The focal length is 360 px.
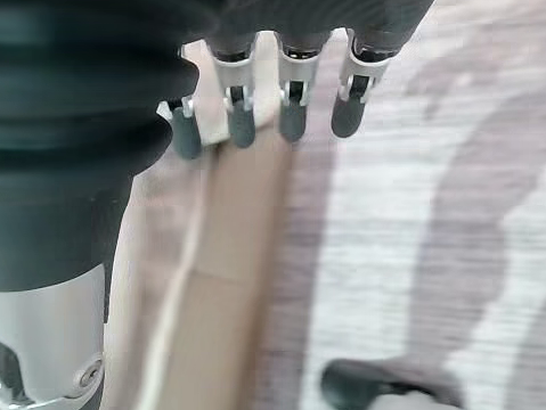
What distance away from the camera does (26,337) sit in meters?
0.066

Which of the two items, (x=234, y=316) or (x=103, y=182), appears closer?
(x=103, y=182)

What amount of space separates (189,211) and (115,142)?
396 mm

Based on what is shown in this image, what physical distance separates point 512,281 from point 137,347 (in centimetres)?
55.6

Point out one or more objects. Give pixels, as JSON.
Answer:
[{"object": "rug", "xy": [502, 201]}]

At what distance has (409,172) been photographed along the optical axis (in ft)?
2.256

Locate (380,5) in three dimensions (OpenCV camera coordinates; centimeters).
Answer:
(2.7, -5.0, 9.2)

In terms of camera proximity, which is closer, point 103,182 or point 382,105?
point 103,182

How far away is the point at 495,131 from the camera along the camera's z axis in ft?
2.231

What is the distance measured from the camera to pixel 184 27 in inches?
2.41

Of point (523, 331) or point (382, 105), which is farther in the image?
point (382, 105)

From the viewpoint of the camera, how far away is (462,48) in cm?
76.8

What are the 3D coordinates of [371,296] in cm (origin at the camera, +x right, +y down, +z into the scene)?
(16.6, 15.7, 61.8)

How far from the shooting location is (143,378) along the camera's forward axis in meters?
0.374

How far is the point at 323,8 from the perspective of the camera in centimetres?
9.0

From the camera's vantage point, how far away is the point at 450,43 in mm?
779

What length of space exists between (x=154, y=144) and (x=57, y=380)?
56 millimetres

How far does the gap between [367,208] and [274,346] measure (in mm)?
302
